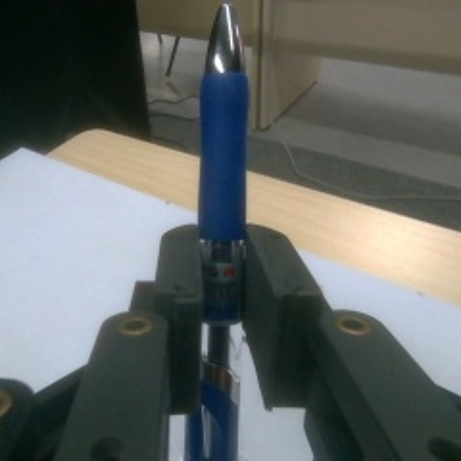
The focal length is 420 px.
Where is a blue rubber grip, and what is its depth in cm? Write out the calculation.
Pixel: (225, 87)
Opposite edges: (221, 239), (225, 74)
Size in the image = √((225 - 221)² + (239 - 74)²) = 165 px
Real size ≈ 3.4 cm
Distance = focal length × real size / size in the image = 420 × 3.4 / 165 = 8.7 cm
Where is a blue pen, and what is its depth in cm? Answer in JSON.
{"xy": [210, 436], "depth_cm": 8.9}
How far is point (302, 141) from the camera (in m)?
1.689
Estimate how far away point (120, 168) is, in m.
0.438
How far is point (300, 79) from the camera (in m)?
1.869
